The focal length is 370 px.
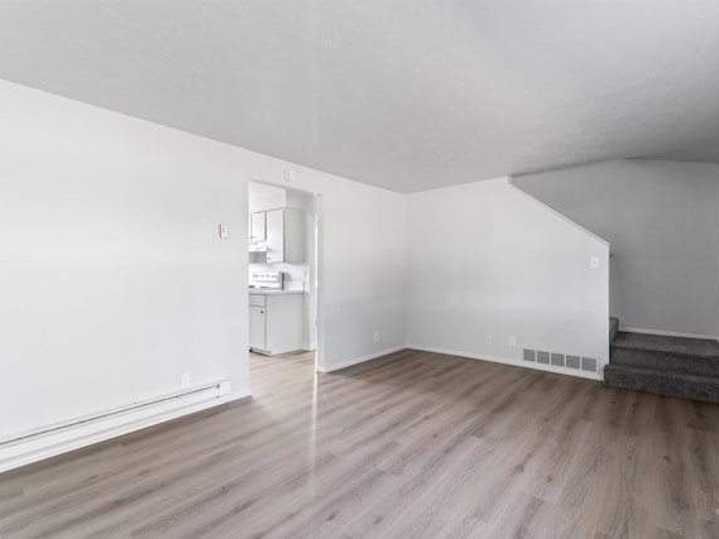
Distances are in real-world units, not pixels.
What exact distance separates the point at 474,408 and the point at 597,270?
2.24 m

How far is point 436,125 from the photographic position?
3003mm

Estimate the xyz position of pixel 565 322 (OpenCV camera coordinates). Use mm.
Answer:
(2491, 640, 4315)

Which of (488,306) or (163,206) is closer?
(163,206)

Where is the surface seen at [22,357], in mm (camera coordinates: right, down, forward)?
(-2167, 570, 2436)

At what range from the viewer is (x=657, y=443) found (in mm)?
2561

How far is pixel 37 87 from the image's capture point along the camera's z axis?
2.47 m

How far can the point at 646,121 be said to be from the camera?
2.89 m

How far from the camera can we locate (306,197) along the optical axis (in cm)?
596

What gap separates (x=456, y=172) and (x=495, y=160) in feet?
1.85

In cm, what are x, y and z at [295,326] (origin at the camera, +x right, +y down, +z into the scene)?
(-97, 87, 560)

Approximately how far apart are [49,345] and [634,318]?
634 centimetres

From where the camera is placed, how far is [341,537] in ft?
5.73

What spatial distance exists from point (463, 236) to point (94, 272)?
13.8ft

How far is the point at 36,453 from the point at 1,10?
99.8 inches

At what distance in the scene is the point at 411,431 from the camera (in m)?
2.85

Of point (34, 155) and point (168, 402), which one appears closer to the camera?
point (34, 155)

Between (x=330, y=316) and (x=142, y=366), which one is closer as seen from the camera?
(x=142, y=366)

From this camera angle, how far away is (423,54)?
200cm

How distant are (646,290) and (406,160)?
3.77m

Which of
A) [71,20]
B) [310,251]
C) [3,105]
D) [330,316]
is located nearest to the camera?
[71,20]

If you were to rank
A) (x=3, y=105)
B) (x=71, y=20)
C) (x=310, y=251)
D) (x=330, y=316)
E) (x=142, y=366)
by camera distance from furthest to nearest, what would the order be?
(x=310, y=251)
(x=330, y=316)
(x=142, y=366)
(x=3, y=105)
(x=71, y=20)

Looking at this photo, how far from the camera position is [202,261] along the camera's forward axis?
3.31 meters
